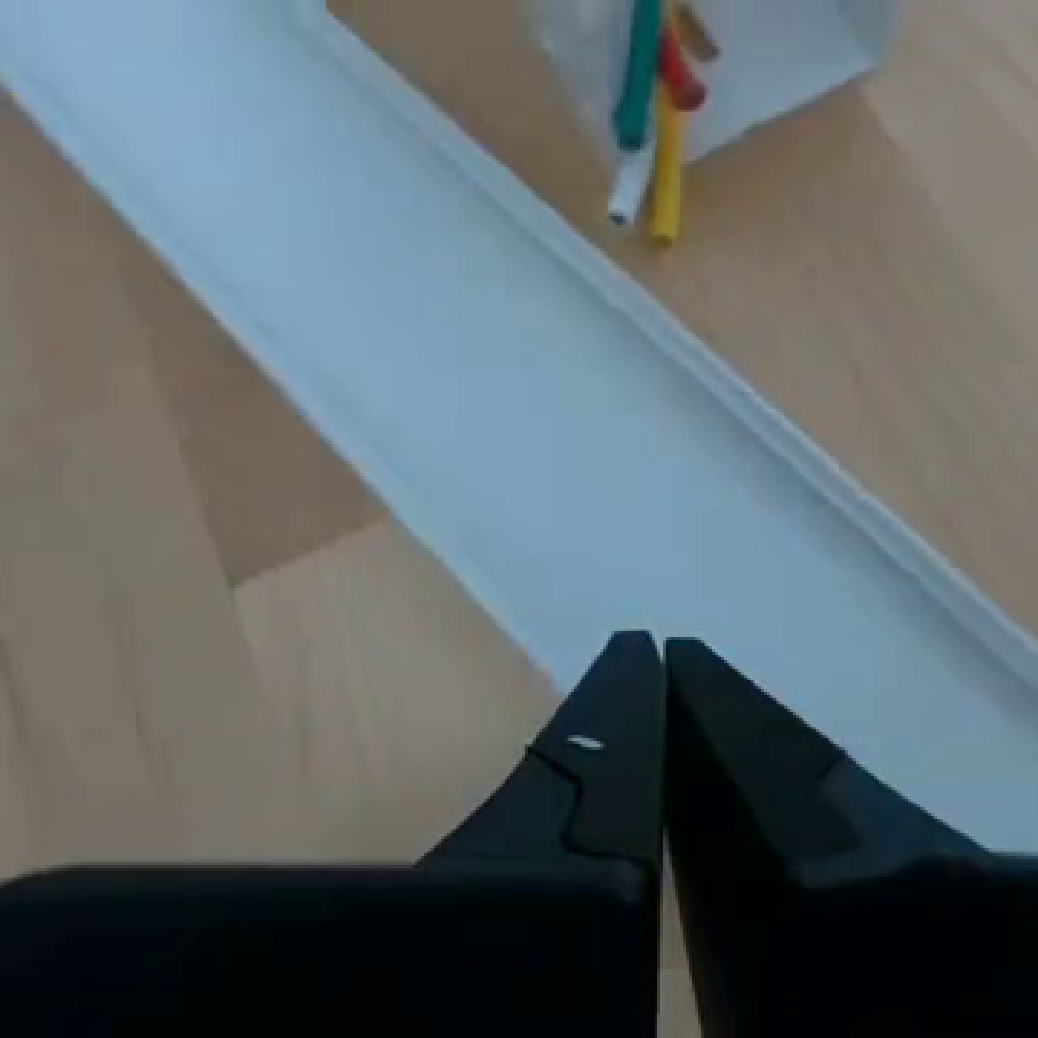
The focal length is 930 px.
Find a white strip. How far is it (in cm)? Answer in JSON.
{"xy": [624, 503], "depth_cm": 14.3}
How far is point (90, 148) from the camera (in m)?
0.177
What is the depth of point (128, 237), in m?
0.170
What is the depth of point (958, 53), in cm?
15.7
